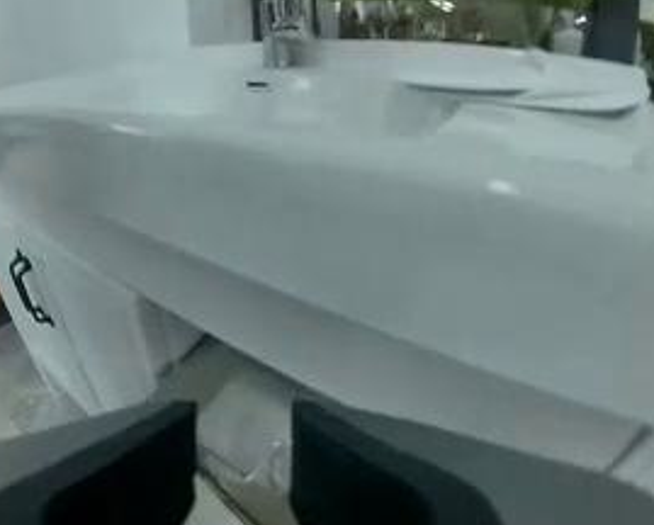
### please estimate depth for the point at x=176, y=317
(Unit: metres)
I'd estimate 0.281 m.

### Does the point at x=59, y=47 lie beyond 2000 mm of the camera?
no

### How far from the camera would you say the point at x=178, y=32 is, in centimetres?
Roughly 63.4 cm from the viewpoint.

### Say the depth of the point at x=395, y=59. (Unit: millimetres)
It's about 463 mm away.

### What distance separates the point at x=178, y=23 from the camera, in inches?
It's 24.4 in away.

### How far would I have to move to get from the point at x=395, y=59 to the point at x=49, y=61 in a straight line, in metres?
Best guess: 1.161 m.

